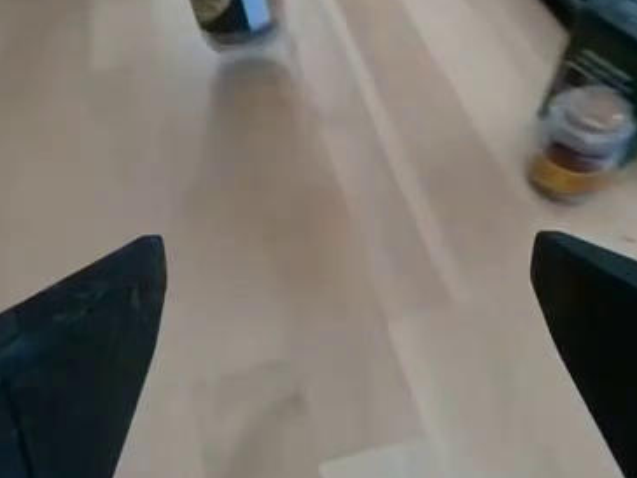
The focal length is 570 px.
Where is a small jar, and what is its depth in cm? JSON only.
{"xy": [588, 126], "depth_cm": 27.4}
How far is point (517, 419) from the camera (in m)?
0.242
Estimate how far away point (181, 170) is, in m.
0.343
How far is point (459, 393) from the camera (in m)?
0.251
